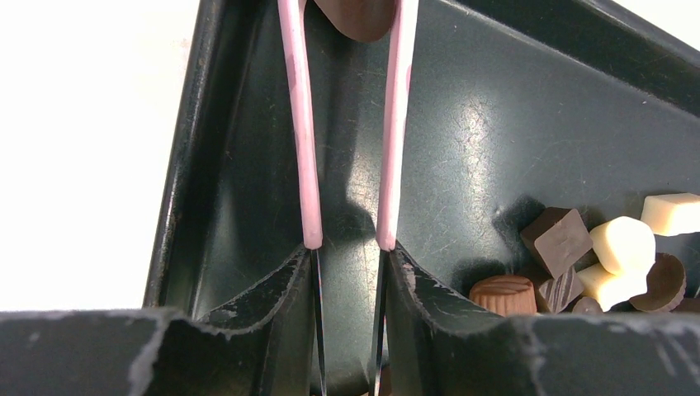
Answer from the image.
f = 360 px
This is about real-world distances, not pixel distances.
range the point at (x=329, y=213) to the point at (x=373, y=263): 32 millimeters
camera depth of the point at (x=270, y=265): 149 millimeters
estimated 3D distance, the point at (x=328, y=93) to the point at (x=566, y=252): 135 millimeters
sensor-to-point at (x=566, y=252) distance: 172 millimeters
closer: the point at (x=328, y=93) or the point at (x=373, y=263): The point at (x=328, y=93)
